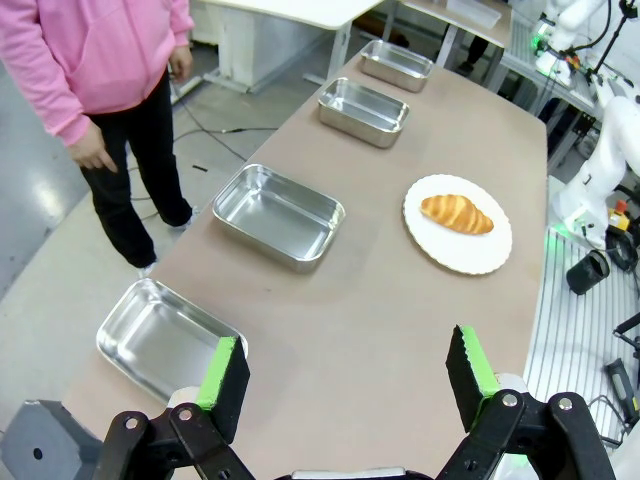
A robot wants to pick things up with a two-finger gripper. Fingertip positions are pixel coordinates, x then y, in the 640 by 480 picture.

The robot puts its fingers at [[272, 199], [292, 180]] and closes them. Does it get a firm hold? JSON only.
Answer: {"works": true}

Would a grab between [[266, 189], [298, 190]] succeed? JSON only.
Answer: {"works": false, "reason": "slips"}

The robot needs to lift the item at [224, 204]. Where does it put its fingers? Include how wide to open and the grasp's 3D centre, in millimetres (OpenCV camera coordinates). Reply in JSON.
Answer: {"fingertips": [[201, 213], [237, 215]], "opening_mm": 58, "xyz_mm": [-159, -49, 559]}

